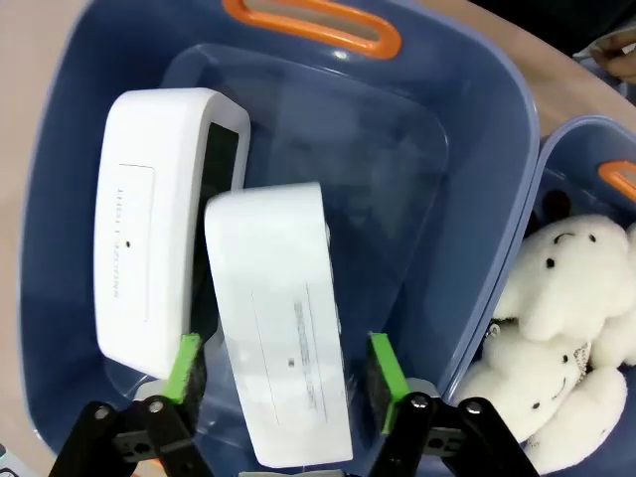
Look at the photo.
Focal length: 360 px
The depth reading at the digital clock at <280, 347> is 0.140 metres.
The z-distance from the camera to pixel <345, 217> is 0.202 metres.
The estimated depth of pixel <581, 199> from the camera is 0.186 metres.
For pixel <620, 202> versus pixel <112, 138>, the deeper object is pixel <620, 202>.
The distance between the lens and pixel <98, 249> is 0.138 metres.
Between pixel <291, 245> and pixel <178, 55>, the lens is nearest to pixel <291, 245>.
